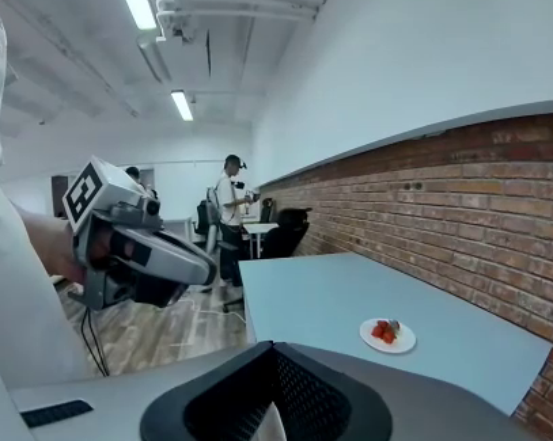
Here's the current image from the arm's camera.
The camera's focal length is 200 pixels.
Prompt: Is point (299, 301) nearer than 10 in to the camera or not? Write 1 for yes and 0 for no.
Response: 0

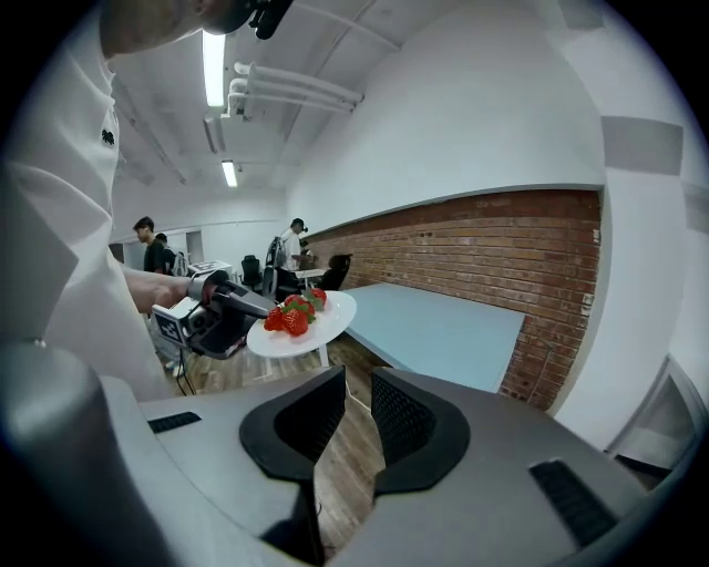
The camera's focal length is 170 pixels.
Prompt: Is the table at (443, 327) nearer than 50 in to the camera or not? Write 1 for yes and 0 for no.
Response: 1

